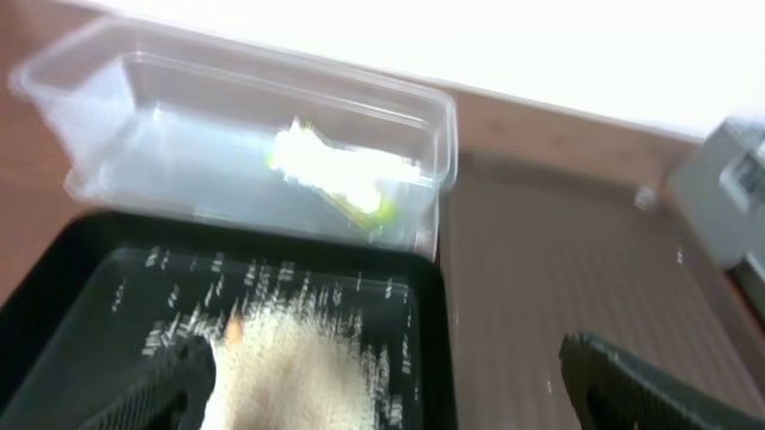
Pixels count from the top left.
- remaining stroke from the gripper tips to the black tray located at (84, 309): 138 mm
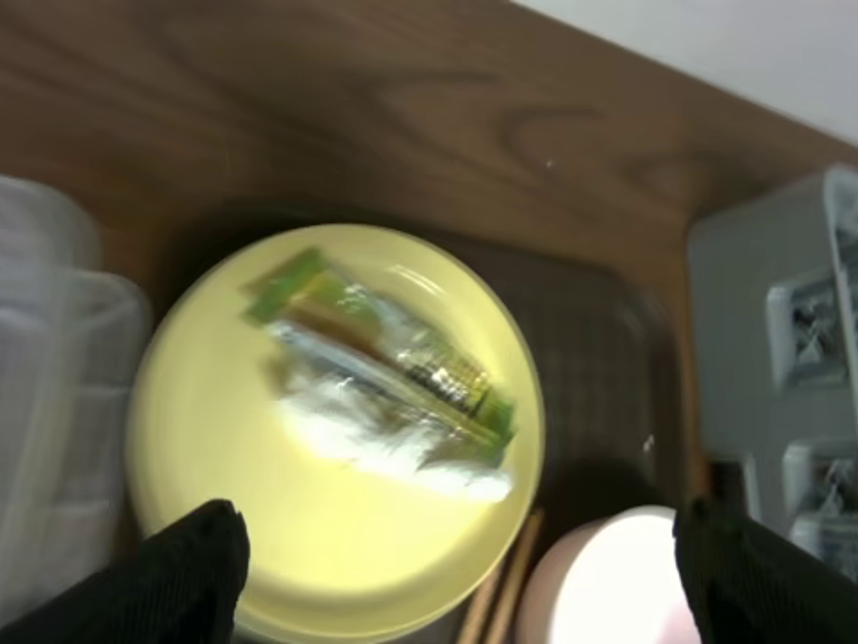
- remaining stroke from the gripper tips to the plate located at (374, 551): 124 mm
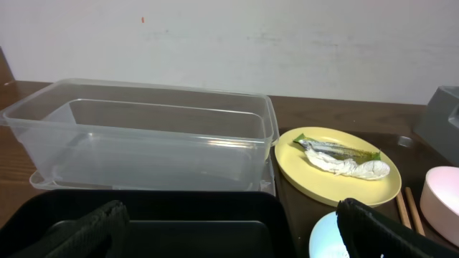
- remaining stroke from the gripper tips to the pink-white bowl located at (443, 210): 125 mm
